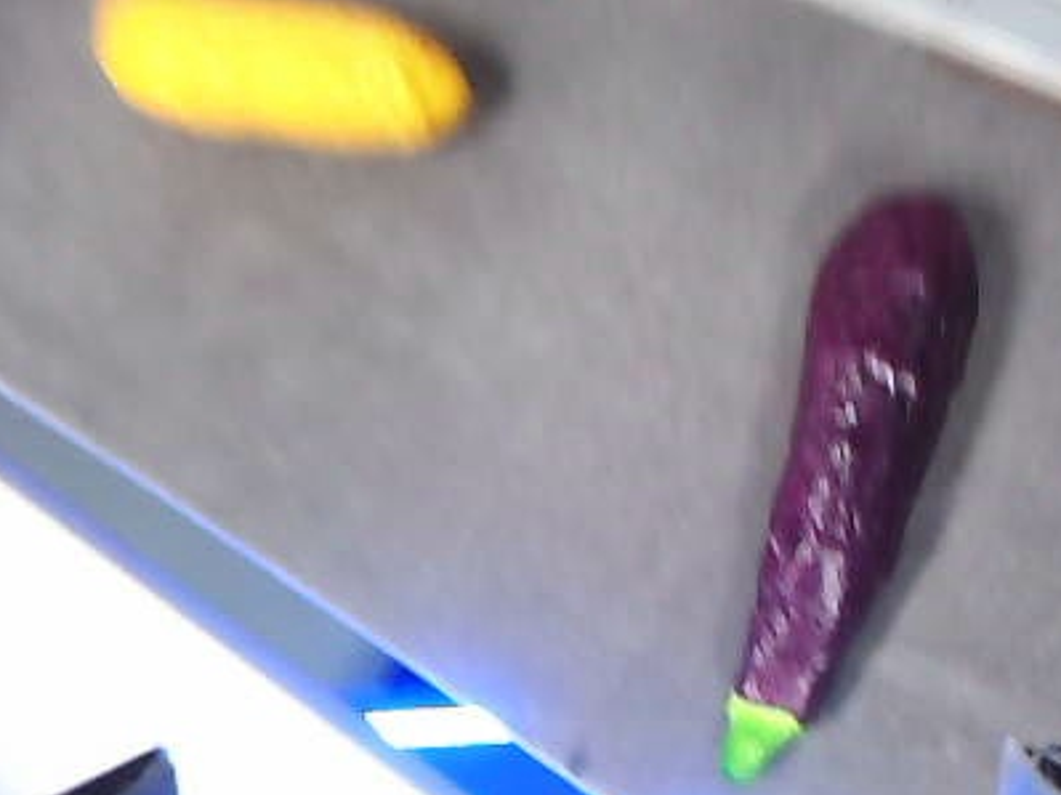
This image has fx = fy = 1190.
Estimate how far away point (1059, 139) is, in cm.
33.3
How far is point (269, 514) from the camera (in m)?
0.411
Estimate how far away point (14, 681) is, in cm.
44.3
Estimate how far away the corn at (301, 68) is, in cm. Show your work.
Actual size ≈ 12.9 cm
Opposite edges: (91, 41), (471, 91)
Size in pixels = √((471 − 91)² + (91 − 41)²) = 383 px
Distance = focal length × actual size / size in pixels = 1190 × 12.9 / 383 = 40.1 cm
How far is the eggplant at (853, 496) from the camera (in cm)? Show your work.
Actual size ≈ 14.5 cm
Opposite edges: (807, 724), (916, 196)
Size in pixels = √((916 − 807)² + (724 − 196)²) = 539 px
Distance = focal length × actual size / size in pixels = 1190 × 14.5 / 539 = 32.0 cm
